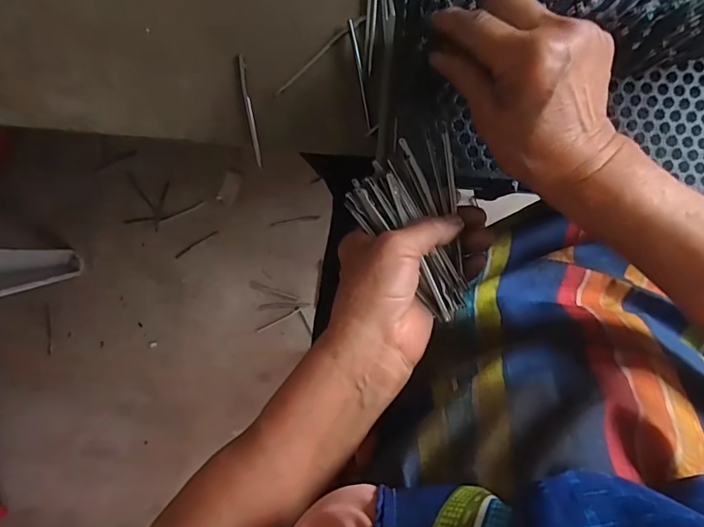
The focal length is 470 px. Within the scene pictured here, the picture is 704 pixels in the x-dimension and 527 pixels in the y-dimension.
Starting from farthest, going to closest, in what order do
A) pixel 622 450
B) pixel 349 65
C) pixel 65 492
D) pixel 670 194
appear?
pixel 65 492 → pixel 349 65 → pixel 670 194 → pixel 622 450

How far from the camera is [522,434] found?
9.72 inches

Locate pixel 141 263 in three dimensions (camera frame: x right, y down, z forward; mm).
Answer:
(-431, -1, 969)

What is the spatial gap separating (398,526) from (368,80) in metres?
0.360

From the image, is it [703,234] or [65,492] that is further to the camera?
[65,492]

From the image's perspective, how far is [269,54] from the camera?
0.436 m

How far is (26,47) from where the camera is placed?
439mm

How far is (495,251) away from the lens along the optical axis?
424 mm

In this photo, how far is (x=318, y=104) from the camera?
0.439 meters

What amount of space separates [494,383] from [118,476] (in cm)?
95.2

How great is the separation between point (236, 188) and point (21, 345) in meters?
0.509

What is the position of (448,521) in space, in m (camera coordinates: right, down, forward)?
(0.040, 0.107, 0.196)

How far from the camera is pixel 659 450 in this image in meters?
0.229

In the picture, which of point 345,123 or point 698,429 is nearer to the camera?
point 698,429

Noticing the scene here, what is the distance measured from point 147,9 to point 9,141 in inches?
26.76

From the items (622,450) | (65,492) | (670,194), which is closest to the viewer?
(622,450)

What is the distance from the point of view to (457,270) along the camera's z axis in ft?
1.065

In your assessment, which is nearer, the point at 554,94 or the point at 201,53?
the point at 554,94

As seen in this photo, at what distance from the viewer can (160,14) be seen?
0.440m

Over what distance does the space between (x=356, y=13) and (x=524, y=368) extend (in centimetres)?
34.0

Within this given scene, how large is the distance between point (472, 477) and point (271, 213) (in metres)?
0.775

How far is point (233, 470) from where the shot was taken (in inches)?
10.71

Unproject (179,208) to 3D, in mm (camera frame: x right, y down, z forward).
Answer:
(-353, -113, 968)
